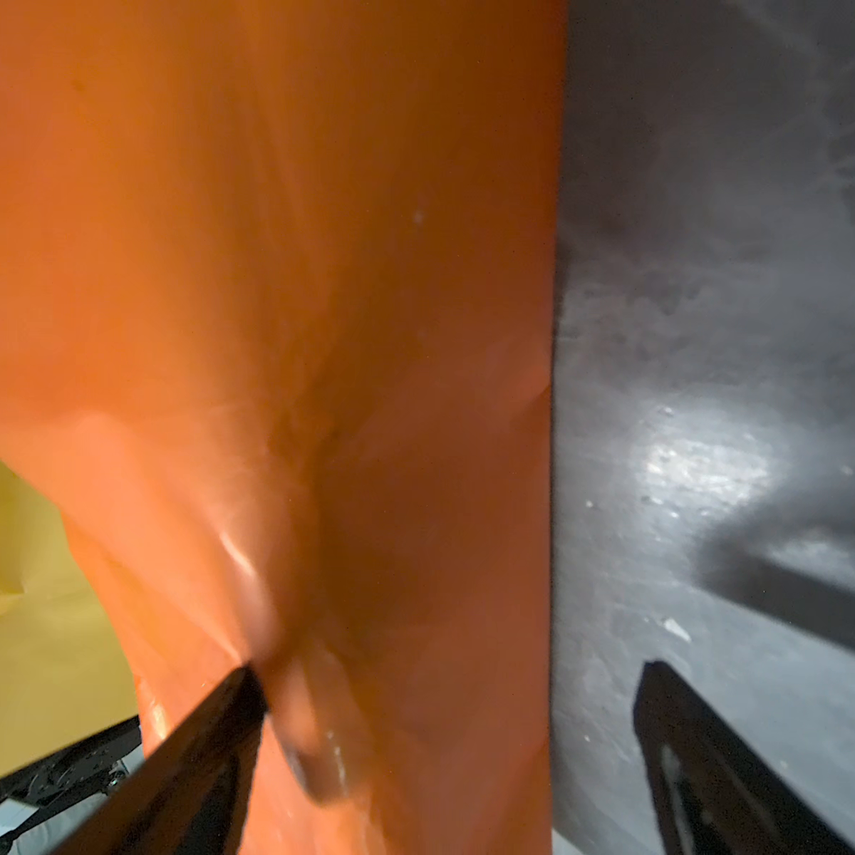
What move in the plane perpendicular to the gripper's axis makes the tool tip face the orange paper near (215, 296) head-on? Correction is 0.030 metres left and 0.072 metres up.
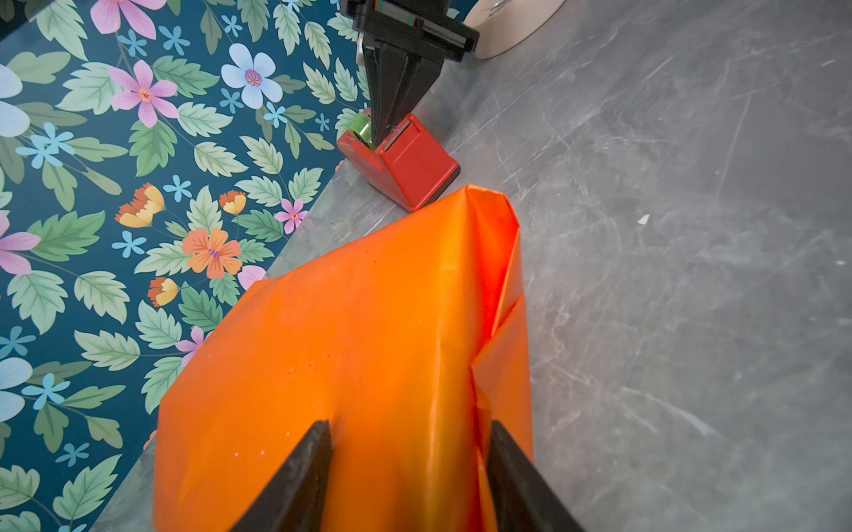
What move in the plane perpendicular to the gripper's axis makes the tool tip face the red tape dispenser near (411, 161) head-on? Correction is 0.005 metres right and 0.050 metres up.
